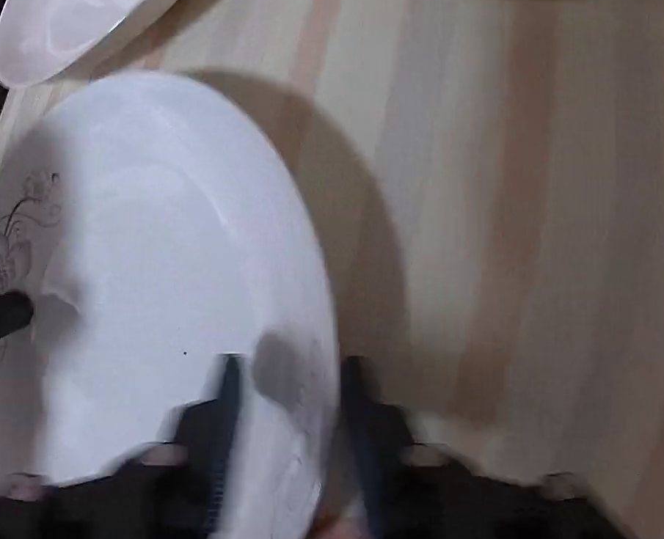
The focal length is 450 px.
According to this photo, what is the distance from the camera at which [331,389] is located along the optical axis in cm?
11.0

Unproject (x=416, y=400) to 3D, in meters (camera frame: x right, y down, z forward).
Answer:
(0.024, 0.037, 0.123)

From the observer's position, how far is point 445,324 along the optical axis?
0.403 ft

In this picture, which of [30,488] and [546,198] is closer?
[30,488]

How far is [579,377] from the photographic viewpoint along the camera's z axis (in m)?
0.108

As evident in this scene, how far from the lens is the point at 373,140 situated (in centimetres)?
13.6

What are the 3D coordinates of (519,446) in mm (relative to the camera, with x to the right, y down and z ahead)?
(53, 49, 111)

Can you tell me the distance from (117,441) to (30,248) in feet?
0.318

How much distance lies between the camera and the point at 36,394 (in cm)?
16.7

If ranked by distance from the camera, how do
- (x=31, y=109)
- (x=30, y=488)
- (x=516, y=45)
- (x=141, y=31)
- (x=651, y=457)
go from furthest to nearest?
(x=31, y=109) > (x=141, y=31) > (x=516, y=45) > (x=651, y=457) > (x=30, y=488)

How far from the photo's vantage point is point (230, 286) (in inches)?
5.51

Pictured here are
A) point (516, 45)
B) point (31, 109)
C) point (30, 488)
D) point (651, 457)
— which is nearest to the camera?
point (30, 488)

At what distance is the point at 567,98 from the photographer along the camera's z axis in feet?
0.380

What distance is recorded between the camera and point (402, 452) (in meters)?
0.085

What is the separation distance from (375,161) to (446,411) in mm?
76

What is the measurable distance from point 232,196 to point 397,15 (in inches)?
3.33

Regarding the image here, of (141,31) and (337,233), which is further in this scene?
(141,31)

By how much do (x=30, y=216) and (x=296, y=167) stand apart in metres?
0.128

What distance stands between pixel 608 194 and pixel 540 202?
21mm

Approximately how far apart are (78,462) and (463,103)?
197mm

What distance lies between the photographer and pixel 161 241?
152 millimetres

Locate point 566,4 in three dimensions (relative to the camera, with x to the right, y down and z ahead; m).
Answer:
(0.081, -0.087, 0.117)
